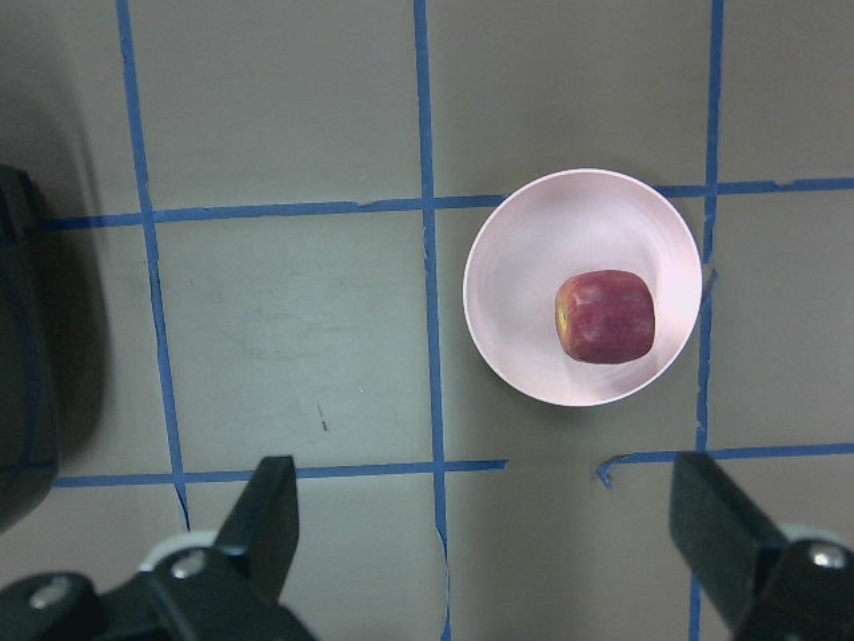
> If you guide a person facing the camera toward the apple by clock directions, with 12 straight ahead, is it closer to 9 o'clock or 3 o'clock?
9 o'clock
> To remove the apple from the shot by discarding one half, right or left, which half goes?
right
